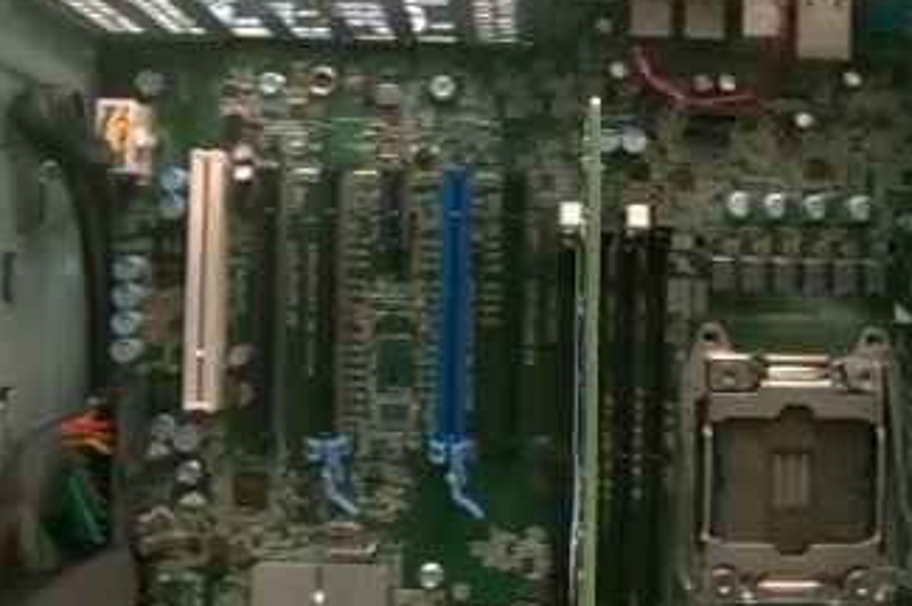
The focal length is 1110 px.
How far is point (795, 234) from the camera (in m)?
0.377
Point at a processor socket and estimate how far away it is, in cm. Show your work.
Position in the image: (792, 503)
Endpoints: (792, 603), (797, 353)
Apparent span = √((797 − 792)² + (603 − 353)²) = 250 px
Actual span ≈ 8.3 cm
Depth = focal length × actual span / apparent span = 1110 × 8.3 / 250 = 36.9 cm
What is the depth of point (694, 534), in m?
0.370
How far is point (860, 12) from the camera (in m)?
0.368
